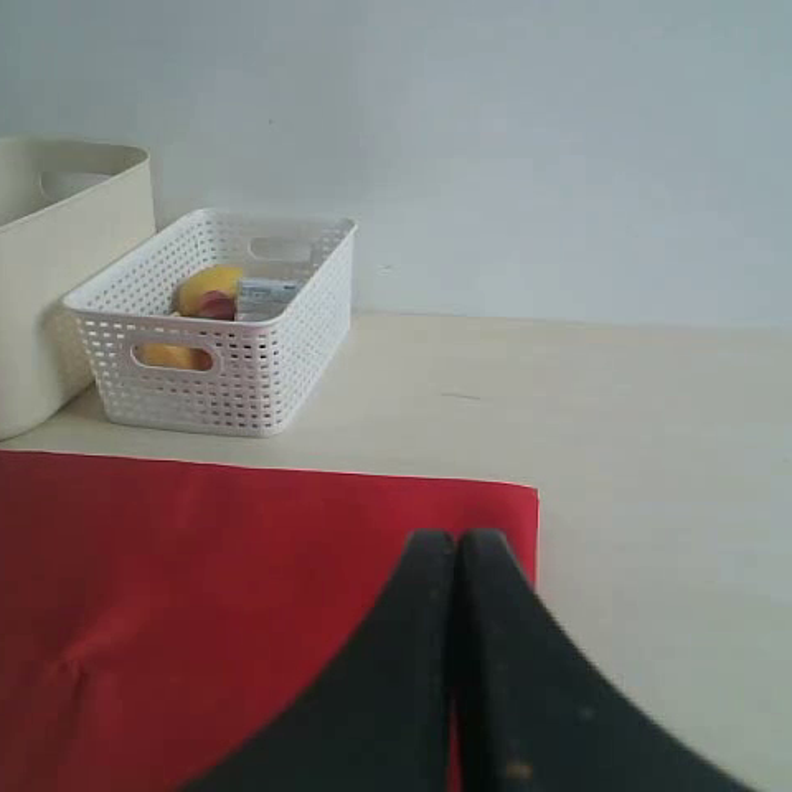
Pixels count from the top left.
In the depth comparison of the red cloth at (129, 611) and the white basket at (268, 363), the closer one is the red cloth.
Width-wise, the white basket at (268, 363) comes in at 20.9 cm.
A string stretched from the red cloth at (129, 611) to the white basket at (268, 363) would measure 17.4 cm.
